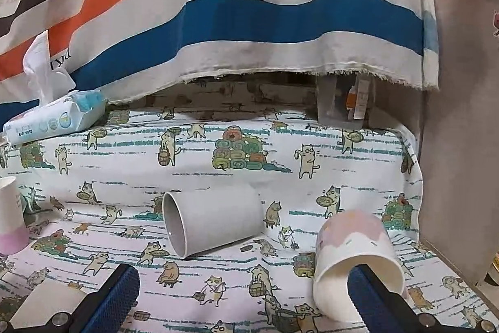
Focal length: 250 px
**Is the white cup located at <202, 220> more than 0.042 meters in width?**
Yes

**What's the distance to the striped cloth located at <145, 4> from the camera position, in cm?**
Around 29.0 centimeters

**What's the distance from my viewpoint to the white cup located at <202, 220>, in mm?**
Around 271 millimeters

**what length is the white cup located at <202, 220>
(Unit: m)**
Around 0.132 meters

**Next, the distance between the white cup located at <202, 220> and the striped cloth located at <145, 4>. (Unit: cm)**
Around 34.5 centimeters

